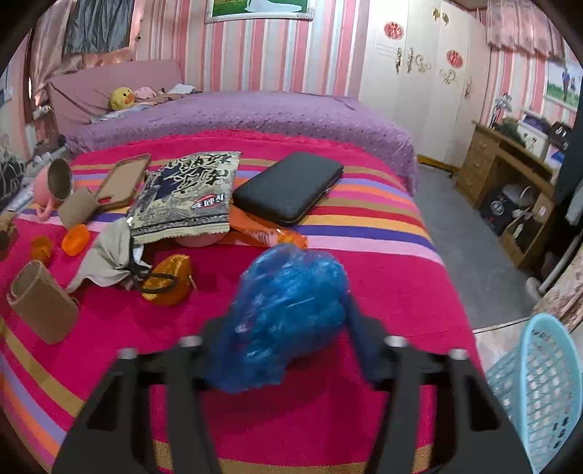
Which is nearer to the camera, would you say: the surface at (328, 61) or the surface at (282, 198)?
Answer: surface at (282, 198)
Which is further off, the surface at (197, 107) or the surface at (166, 154)?
Answer: surface at (197, 107)
Next, the distance between the surface at (277, 399) and the surface at (282, 198). (Unit: inches) Leave out the unit.
Answer: 7.1
Please identify which of the surface at (277, 399) and the surface at (249, 224) is nearest the camera.
Answer: surface at (277, 399)
Range to the surface at (303, 143) (inches)? Leave out the unit.
Answer: 14.2
Measure the surface at (249, 224) to the surface at (166, 154), straight line. (Unit: inches) Leave out the unit.
Answer: 10.0
